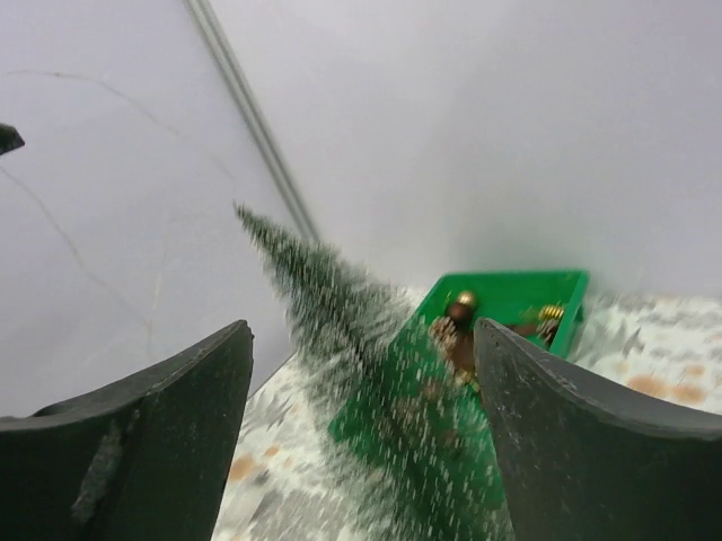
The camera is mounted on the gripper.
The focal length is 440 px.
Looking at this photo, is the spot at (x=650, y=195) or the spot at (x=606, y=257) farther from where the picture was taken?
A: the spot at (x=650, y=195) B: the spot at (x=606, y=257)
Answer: B
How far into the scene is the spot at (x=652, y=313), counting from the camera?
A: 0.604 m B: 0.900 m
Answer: A
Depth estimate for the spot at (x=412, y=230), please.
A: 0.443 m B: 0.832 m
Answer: B
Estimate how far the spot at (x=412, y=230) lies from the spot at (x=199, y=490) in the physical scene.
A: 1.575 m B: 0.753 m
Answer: B
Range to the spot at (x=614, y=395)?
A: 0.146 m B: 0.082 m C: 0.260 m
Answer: B
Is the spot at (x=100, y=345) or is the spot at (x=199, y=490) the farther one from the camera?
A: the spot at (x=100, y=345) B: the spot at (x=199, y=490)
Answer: A
